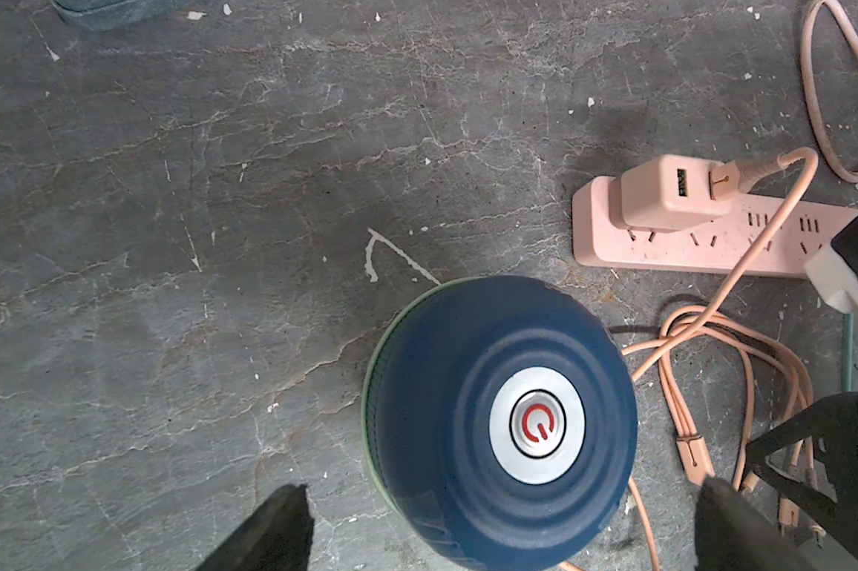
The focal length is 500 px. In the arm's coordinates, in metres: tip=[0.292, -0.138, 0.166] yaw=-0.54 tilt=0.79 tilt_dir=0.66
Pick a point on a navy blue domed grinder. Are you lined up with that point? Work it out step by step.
Navy blue domed grinder: at (463, 365)
Where the gripper would land if lowered vertically: (448, 477)
Error right in the picture ≈ 0.004 m
Error up in the picture ≈ 0.027 m
Picture right, in the arm's axes = (cos(yaw), sin(yaw)) = (cos(-0.54), sin(-0.54)) = (0.858, -0.514)
Picture up, in the arm's axes = (-sin(yaw), cos(yaw)) = (0.514, 0.858)
Move = error right × picture right + error up × picture up = 0.004 × (0.858, -0.514) + 0.027 × (0.514, 0.858) = (0.017, 0.021) m
New position = tip + move = (0.292, -0.138) + (0.017, 0.021) = (0.309, -0.117) m
Length of the move = √(0.017² + 0.021²) = 0.027 m
Lined up (within 0.02 m)? 0.027 ≥ 0.02, so no
